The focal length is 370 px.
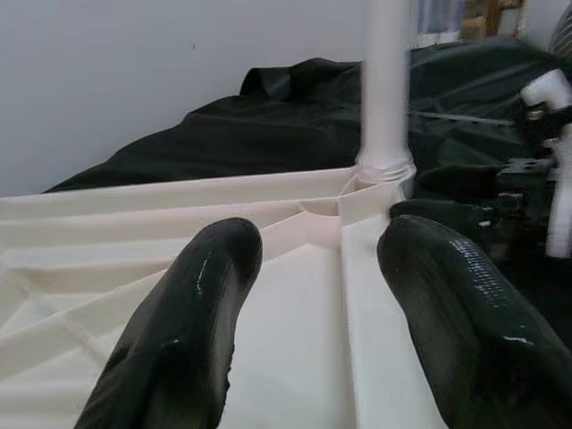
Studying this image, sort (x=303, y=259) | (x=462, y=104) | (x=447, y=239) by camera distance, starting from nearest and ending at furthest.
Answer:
(x=447, y=239) < (x=303, y=259) < (x=462, y=104)

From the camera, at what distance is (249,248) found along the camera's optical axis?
9.3 centimetres

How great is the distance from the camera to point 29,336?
240 millimetres

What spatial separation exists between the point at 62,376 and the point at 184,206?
170mm

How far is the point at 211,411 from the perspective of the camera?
2.57 inches

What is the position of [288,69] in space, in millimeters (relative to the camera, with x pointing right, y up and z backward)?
(-6, 261, -646)

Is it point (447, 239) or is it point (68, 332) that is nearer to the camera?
point (447, 239)

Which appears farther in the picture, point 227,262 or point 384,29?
point 384,29

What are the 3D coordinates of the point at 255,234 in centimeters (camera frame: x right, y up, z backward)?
(-1.0, -0.4, -9.8)

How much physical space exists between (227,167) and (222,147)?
0.163ft

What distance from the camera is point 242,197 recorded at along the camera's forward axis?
0.341 m

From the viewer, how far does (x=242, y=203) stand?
1.115 feet

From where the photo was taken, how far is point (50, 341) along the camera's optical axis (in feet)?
0.787

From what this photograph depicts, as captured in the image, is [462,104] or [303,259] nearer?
[303,259]

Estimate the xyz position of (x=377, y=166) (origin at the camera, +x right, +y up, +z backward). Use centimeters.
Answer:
(7.3, 4.4, -31.7)

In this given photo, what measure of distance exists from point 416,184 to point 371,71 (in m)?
0.101

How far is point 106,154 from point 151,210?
0.866 feet

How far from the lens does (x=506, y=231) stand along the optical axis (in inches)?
8.75

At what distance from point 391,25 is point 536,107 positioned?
0.114 metres

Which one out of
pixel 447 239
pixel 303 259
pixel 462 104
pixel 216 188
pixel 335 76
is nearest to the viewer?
pixel 447 239

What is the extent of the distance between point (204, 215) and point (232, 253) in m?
0.268

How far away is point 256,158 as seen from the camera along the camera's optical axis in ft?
1.406

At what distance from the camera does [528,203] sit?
213 millimetres
